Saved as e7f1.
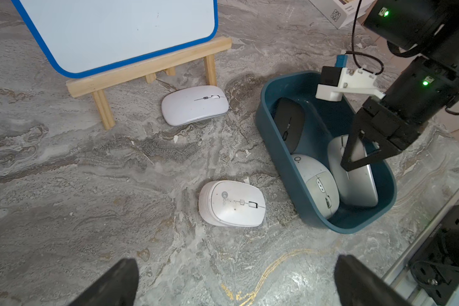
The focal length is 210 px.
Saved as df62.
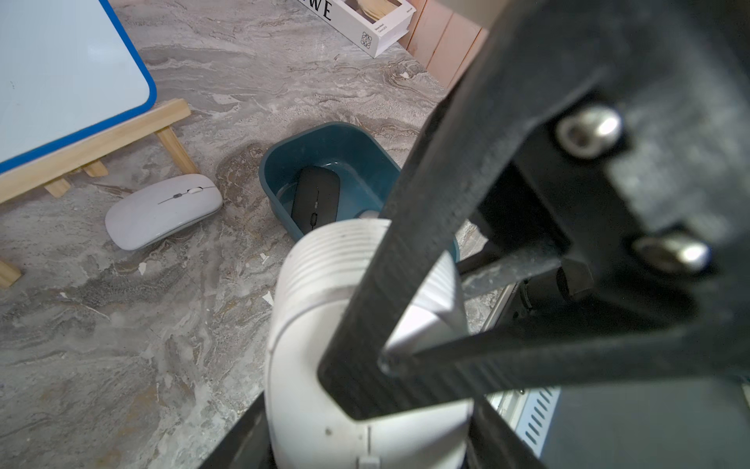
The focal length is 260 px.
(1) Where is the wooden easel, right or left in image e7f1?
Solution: left
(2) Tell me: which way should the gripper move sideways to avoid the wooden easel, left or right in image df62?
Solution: right
